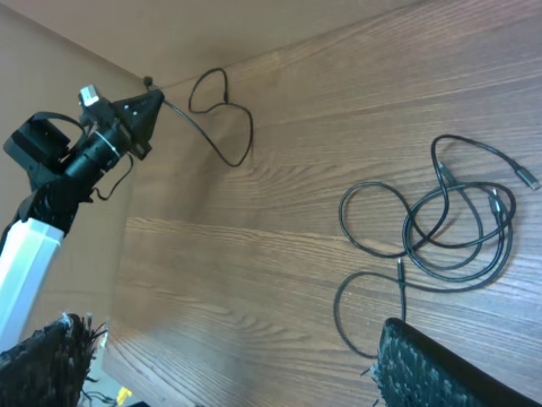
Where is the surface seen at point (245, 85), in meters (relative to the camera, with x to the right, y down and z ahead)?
(-0.057, -0.260, 0.804)

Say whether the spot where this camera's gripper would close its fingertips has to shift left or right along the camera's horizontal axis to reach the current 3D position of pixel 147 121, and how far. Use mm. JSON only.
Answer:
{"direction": "left", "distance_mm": 182}

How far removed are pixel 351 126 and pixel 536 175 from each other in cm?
26.1

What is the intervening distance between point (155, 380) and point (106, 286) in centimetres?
31.0

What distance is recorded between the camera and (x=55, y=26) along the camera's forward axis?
793mm

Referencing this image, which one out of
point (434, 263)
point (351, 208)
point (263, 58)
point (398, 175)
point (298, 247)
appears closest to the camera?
point (434, 263)

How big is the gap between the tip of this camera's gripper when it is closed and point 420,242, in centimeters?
46.4

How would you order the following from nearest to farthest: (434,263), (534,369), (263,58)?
1. (534,369)
2. (434,263)
3. (263,58)

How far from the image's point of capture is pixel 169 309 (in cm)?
82.7

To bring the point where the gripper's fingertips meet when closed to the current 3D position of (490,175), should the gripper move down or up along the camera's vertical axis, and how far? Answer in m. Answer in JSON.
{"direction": "up", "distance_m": 0.069}

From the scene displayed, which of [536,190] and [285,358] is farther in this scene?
[285,358]

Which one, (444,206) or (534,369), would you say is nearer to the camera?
(534,369)

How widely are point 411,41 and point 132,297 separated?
2.749 feet

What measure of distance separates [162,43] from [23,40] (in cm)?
34.2

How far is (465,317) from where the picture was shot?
47.0 cm

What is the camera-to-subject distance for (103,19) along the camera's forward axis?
2.436ft

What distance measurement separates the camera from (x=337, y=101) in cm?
64.7

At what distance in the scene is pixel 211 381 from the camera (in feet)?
2.33

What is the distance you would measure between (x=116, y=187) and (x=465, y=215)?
2.809ft

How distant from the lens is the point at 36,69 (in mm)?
832

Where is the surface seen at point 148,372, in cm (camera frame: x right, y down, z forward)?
(-28.7, 39.6, 83.4)

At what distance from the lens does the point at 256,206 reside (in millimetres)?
717

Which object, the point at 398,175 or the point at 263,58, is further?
the point at 263,58

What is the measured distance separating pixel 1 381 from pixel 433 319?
517 mm

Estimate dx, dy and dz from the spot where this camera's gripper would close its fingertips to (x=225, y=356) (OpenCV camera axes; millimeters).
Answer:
(-80, 259, 603)

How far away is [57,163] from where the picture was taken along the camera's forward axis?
48.7cm

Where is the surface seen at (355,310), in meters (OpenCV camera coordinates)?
(0.124, 0.159, 0.558)
